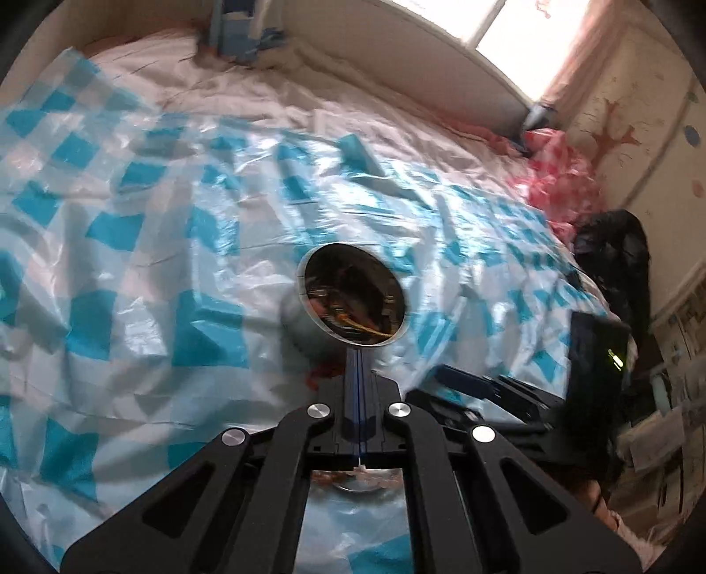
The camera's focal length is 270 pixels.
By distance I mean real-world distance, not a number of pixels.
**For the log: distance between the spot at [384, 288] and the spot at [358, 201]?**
around 18.4 centimetres

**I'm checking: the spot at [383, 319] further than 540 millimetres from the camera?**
no

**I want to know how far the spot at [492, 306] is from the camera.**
around 34.7 centimetres

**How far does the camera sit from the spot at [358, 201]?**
around 38.2 centimetres

